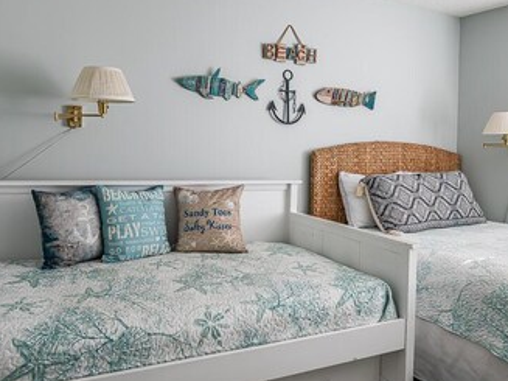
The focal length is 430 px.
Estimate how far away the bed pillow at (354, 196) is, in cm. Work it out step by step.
Edges: (350, 172), (361, 228)
Real size: about 39.2 cm
Size in the image = sqrt((361 - 350)^2 + (228 - 172)^2) = 57 px
Depth = focal length * real size / size in the image = 430 * 39.2 / 57 = 295.7 cm
